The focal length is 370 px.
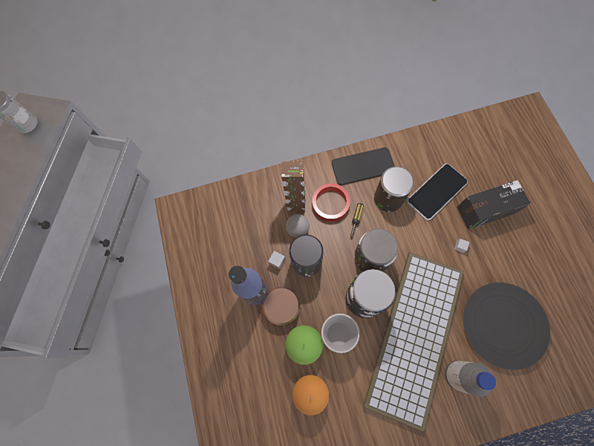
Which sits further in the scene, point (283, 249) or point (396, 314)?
point (283, 249)

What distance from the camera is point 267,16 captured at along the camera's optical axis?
6.893 feet

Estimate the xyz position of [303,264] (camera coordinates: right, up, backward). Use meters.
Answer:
(0.013, -0.087, -0.789)

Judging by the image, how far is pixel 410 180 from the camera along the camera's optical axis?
0.840 m

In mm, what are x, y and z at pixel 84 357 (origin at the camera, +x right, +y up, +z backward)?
(-890, -561, -1564)

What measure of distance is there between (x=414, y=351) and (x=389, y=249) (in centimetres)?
23.2

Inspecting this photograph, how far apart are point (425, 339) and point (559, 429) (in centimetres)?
61.2

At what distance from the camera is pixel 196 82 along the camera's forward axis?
6.491 ft

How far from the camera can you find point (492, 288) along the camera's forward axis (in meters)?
0.853

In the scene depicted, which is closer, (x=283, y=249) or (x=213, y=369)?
(x=213, y=369)

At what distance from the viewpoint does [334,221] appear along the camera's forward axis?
93.0 cm

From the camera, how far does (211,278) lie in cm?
89.9

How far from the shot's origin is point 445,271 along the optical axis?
2.840ft

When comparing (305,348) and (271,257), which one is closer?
(305,348)

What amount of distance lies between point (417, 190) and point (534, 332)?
1.339 ft

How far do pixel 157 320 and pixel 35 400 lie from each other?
56.4 centimetres

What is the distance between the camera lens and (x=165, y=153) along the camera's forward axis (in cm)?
185.3
